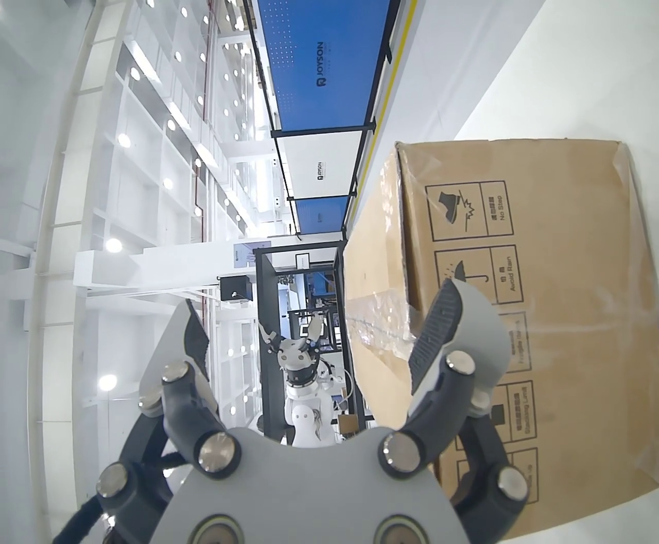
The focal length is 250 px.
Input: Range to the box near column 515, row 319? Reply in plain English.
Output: It's roughly 0.14 meters from the lens.
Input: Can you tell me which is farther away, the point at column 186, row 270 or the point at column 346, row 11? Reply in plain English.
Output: Farther: the point at column 186, row 270
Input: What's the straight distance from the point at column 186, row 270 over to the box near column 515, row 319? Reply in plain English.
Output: My estimate is 4.04 meters.
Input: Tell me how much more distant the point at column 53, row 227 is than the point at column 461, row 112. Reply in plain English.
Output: Looks like 1.41 meters.
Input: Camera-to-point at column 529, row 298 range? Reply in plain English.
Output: 0.14 meters or so.
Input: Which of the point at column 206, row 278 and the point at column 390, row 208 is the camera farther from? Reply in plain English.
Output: My answer is the point at column 206, row 278.
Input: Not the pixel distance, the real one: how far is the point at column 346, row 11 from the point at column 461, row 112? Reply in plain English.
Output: Roughly 1.14 meters.
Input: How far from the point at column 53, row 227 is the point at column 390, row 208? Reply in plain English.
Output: Roughly 3.88 meters in a straight line.
